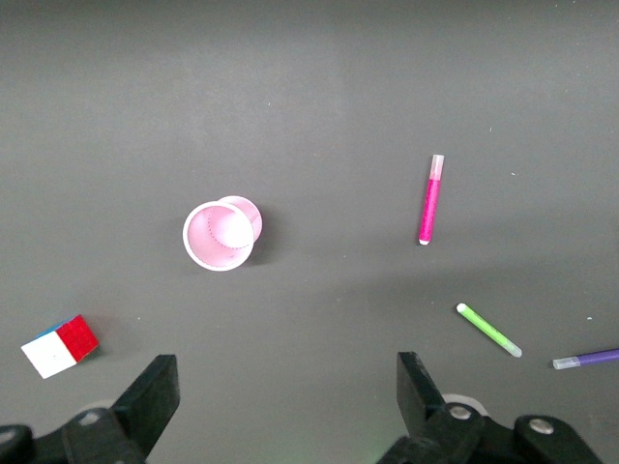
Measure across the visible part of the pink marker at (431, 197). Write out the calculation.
Real size ≈ 13.4 cm
Edges: (424, 245), (439, 154)
Apparent size = √((439 - 424)² + (245 - 154)²) = 92 px
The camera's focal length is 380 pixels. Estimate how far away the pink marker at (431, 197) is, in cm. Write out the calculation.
Depth = focal length · real size / apparent size = 380 · 13.4 / 92 = 55.3 cm
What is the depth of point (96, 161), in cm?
55.2
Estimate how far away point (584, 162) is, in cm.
54.4
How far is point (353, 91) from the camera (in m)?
0.528
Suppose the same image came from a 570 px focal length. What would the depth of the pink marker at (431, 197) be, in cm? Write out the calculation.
Depth = focal length · real size / apparent size = 570 · 13.4 / 92 = 83.0 cm
